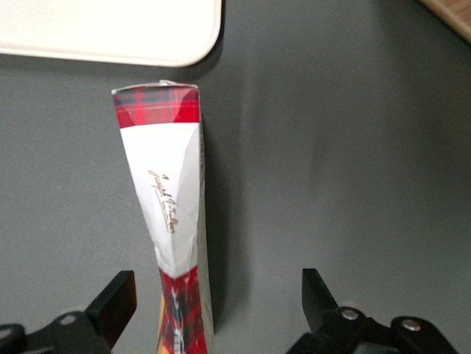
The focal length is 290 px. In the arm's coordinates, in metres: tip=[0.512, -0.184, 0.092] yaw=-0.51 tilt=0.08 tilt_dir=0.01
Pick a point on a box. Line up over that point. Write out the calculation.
Box: pixel (167, 192)
Spot straight below the gripper: (216, 229)
Offset right in the image ≈ -0.022 m
Offset up in the image ≈ 0.051 m
Image right, in the arm's axes = (cos(yaw), sin(yaw)) = (cos(-0.51), sin(-0.51)) = (0.873, -0.488)
Image up, in the arm's axes = (-sin(yaw), cos(yaw)) = (0.488, 0.873)
Move = offset right · image right + offset up · image up = -0.022 · (0.873, -0.488) + 0.051 · (0.488, 0.873) = (0.006, 0.055) m
Target = tip + move = (0.512, -0.184) + (0.006, 0.055) = (0.518, -0.129) m
Distance to move = √(0.006² + 0.055²) = 0.055 m
Lined up before moving (within 0.02 m)? 0.055 ≥ 0.02, so no
